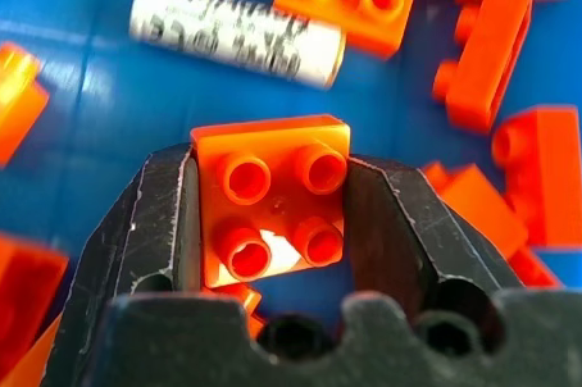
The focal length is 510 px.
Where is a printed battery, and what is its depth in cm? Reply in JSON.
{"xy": [236, 31], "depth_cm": 10.6}
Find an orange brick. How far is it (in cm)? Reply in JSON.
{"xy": [271, 195], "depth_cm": 10.5}
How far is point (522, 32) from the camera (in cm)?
11.3
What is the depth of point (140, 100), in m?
0.114
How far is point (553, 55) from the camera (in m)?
0.118
